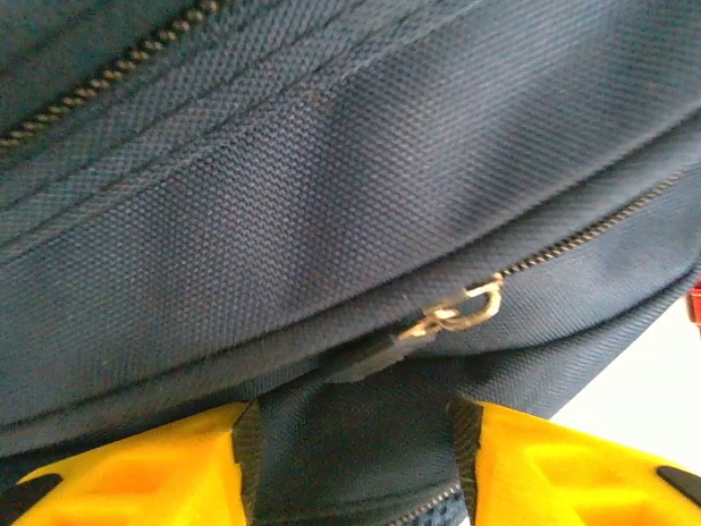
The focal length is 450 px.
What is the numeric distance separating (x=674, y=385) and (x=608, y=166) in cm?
23.0

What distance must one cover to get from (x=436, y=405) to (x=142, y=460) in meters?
0.060

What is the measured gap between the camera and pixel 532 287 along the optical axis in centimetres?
8.5

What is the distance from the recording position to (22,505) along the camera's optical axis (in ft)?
0.190

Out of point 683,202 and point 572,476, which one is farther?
point 683,202

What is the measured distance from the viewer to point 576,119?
6.6 centimetres

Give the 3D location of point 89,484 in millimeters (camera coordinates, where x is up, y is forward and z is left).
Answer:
(-31, 62, 37)

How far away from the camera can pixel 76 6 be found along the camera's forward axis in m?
0.076

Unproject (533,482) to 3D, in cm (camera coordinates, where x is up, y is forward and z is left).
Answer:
(-3.0, 6.0, -2.5)

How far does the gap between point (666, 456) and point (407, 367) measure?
21.5 centimetres

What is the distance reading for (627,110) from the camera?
65mm

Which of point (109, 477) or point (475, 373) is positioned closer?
point (109, 477)

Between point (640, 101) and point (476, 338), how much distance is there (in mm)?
51

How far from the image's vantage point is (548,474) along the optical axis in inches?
2.61

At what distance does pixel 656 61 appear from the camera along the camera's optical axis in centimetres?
6.4

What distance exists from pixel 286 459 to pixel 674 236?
98 millimetres

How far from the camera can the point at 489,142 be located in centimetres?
6.6

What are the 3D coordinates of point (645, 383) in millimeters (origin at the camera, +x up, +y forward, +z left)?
(-63, 231, -154)

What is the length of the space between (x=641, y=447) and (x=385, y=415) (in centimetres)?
19.9

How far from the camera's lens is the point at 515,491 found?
0.061 metres
